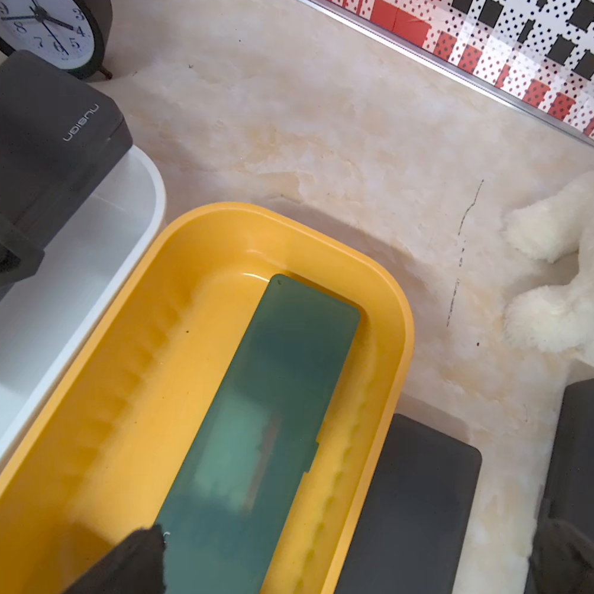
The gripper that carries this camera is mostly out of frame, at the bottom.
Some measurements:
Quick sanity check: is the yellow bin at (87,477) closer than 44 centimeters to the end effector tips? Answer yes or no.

Yes.

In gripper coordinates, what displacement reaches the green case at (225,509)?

Left: 7.1 centimeters, down: 10.0 centimeters, forward: 9.9 centimeters.

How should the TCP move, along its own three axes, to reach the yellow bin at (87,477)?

Left: 15.8 centimeters, down: 9.3 centimeters, forward: 11.5 centimeters.

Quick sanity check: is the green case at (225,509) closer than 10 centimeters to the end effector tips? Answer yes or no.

No.

